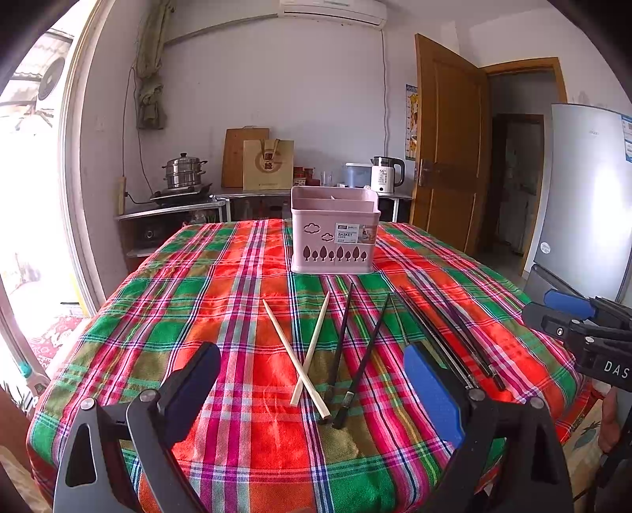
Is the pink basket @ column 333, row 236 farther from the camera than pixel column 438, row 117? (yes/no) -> no
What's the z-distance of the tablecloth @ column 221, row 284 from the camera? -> around 368 millimetres
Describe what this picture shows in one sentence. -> In a white-walled room, a table covered with a red and green checked cloth holds a pink basket and several light and dark sticks, with a kettle and a pot on counters behind it and black grippers at the front.
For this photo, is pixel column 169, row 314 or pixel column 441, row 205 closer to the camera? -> pixel column 169, row 314
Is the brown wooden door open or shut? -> Open
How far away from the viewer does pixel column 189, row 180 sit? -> around 1278 millimetres
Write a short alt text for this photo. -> A pink basket and scattered chopsticks on a table with a bright plaid cloth, with black gripper jaws in the foreground.
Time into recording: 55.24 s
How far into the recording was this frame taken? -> 55.24 s
